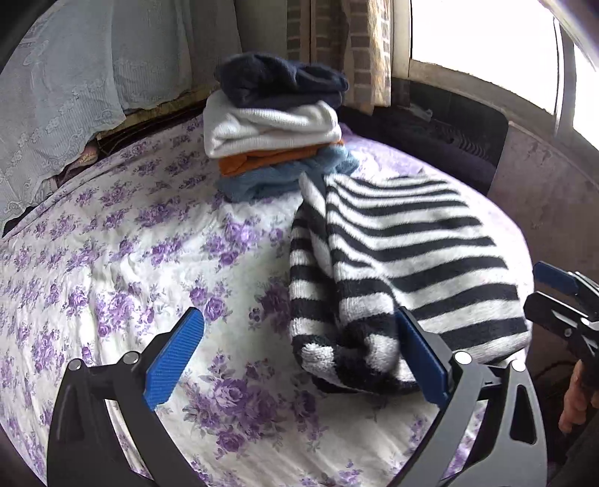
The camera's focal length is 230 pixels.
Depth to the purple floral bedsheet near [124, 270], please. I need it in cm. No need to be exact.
21 centimetres.
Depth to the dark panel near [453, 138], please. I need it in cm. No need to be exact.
43 centimetres.
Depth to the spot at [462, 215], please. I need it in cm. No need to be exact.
18 centimetres.
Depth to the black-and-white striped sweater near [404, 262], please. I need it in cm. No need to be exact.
16 centimetres.
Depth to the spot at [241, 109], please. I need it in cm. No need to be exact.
24 centimetres.
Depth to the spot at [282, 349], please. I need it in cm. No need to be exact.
16 centimetres.
